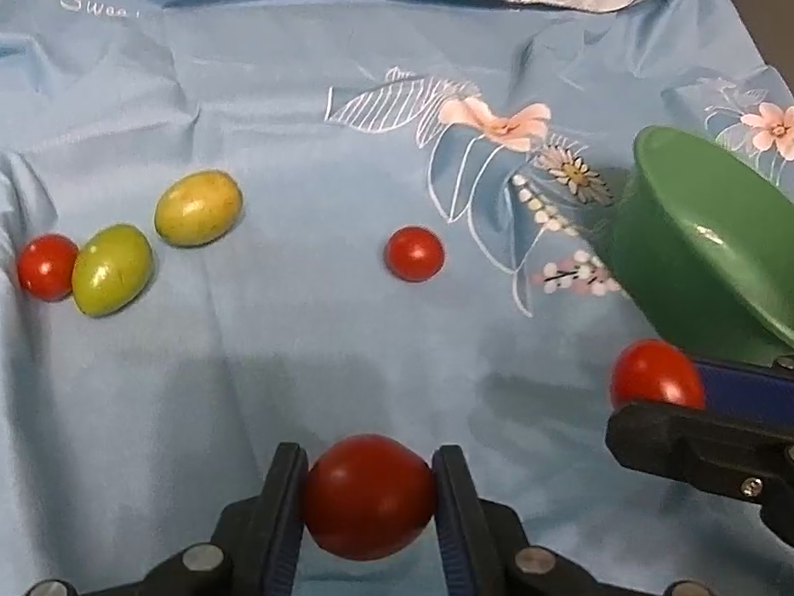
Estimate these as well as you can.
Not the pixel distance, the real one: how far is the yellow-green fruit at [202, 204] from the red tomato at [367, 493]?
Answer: ~17.8 cm
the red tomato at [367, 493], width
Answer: ~2.7 cm
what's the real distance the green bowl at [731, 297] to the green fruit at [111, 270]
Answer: ~28.4 cm
